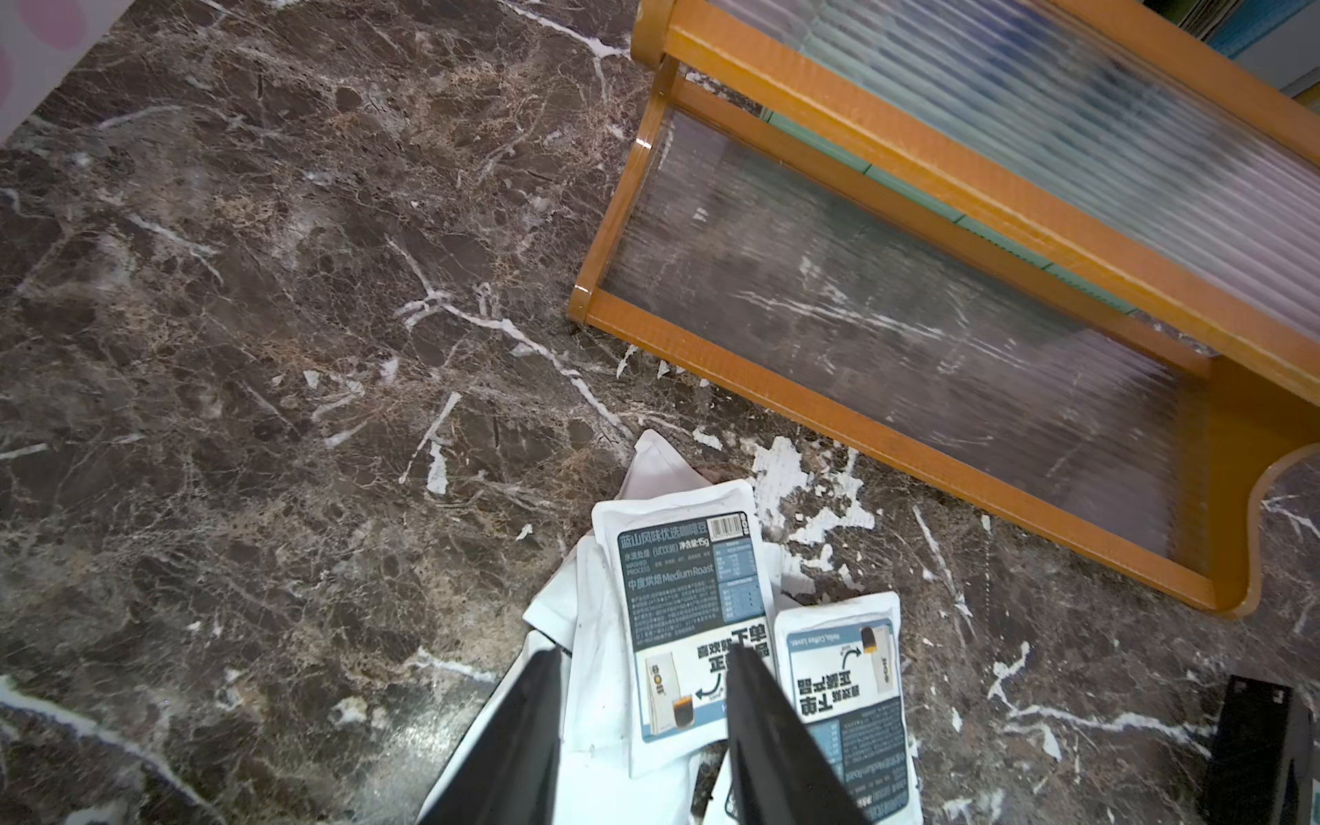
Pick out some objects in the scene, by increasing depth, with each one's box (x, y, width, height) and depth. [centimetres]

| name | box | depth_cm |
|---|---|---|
| white coffee packet | [593, 480, 182, 297] | 24.5 |
| white coffee packet | [773, 593, 150, 232] | 26.7 |

